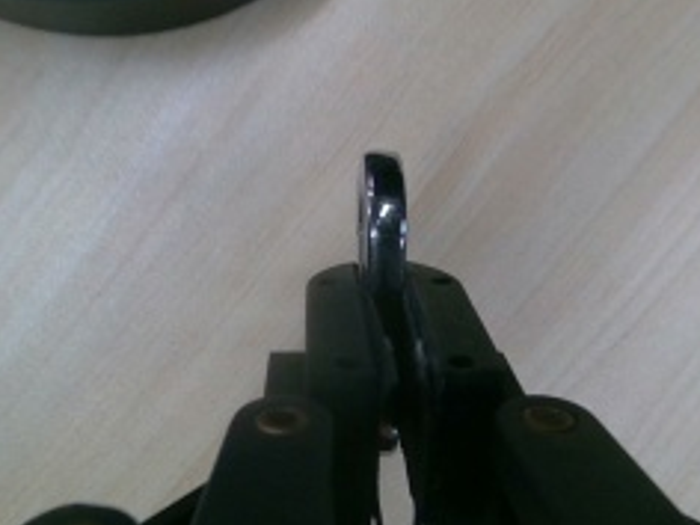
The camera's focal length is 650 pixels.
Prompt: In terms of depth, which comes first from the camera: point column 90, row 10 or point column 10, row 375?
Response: Point column 90, row 10

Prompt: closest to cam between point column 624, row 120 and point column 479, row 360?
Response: Point column 479, row 360

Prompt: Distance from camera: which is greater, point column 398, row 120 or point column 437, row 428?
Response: Point column 398, row 120

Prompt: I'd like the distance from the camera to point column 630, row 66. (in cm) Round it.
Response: 17 cm

